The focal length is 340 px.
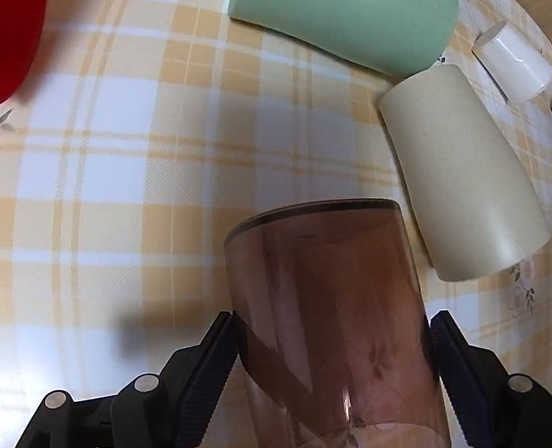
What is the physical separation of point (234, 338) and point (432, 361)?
6.4cm

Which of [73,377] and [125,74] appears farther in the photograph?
[125,74]

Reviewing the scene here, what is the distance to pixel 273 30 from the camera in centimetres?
16.4

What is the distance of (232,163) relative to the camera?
5.78 inches

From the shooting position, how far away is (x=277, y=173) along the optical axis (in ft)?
0.51

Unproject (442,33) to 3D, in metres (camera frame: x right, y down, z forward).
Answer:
(0.077, -0.095, 0.134)

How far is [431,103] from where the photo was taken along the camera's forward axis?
0.14 metres

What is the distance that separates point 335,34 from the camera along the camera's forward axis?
0.14 metres

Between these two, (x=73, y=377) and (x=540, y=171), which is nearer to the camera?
(x=73, y=377)

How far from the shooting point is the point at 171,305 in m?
0.13

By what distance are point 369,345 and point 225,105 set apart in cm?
11.8

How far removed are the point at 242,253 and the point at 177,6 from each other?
0.436ft

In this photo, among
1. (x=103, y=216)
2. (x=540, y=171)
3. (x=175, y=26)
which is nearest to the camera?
(x=103, y=216)

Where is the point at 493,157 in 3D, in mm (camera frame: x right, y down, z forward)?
(103, -33, 137)

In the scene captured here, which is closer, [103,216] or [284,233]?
[284,233]

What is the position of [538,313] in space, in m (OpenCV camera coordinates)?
(0.249, 0.089, 0.249)

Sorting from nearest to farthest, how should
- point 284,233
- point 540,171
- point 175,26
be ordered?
point 284,233
point 175,26
point 540,171

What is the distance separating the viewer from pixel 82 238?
0.385 feet

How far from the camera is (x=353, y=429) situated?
7.7 centimetres

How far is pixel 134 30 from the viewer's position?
0.438 ft

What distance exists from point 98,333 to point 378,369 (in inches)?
3.99

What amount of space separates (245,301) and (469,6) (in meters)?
0.39

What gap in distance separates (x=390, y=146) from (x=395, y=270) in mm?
115
